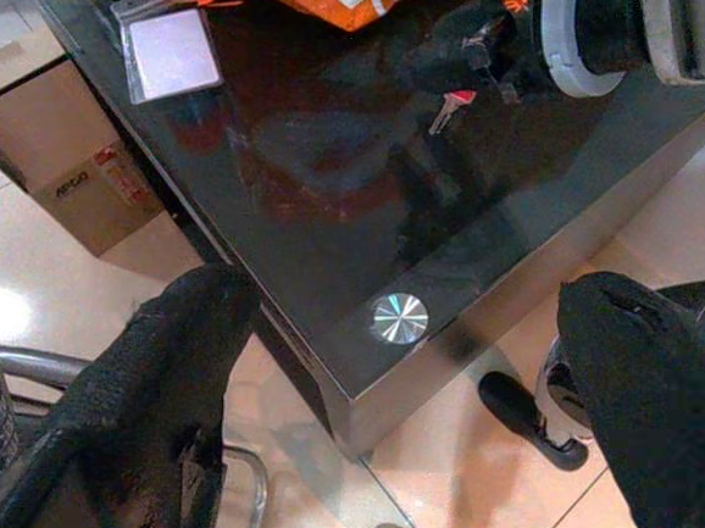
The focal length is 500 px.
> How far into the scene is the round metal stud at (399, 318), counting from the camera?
roughly 271 mm
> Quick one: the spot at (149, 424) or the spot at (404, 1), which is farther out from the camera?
the spot at (404, 1)
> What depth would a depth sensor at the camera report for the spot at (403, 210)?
roughly 304 mm
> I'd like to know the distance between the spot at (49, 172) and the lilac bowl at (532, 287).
The camera can't see the lilac bowl from here.
